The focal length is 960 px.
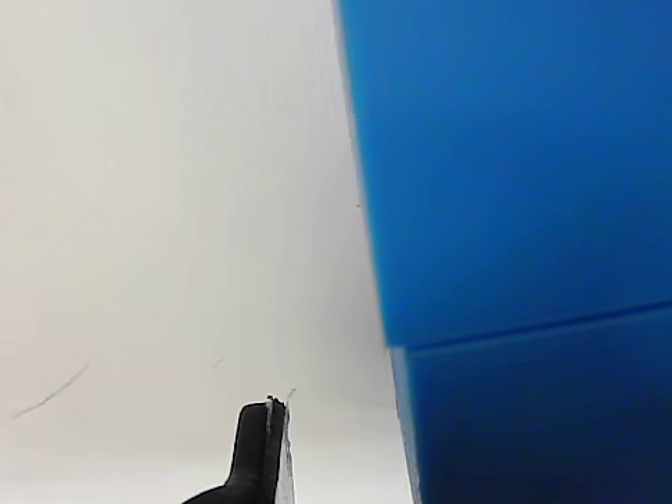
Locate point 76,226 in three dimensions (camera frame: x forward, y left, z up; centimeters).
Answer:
(15.6, 4.4, 0.4)

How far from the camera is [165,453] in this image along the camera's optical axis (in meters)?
0.18

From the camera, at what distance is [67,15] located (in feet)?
0.45

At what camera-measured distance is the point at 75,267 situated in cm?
16.0

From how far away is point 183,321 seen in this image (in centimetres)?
16.6

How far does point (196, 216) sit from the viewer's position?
15.6 cm

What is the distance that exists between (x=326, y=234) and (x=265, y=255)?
0.036 feet

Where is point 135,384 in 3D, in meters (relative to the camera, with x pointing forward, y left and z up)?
(0.173, 0.037, -0.024)

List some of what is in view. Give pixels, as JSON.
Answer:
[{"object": "blue cube", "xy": [566, 130]}]

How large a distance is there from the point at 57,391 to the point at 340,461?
0.06 meters

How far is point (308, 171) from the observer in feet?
0.50

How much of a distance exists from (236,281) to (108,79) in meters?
0.04

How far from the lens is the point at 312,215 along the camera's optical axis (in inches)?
6.20

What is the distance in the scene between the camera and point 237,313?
0.545 ft
